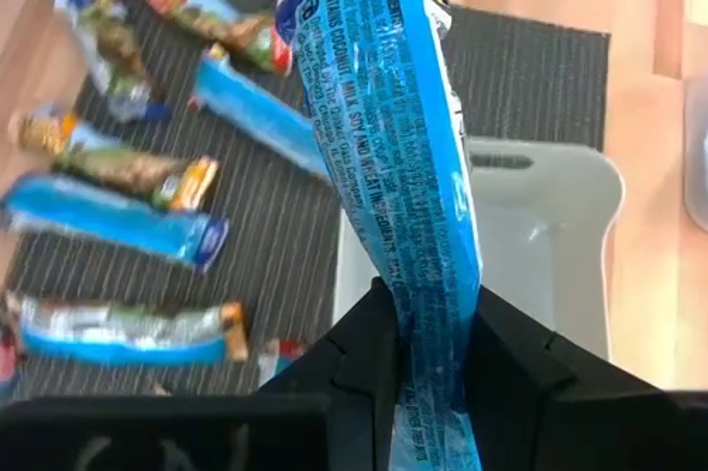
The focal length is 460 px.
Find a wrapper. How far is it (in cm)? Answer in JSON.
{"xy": [165, 181], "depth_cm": 27.6}
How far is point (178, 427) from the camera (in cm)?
3.3
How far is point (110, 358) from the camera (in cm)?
25.2
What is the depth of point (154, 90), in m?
0.307
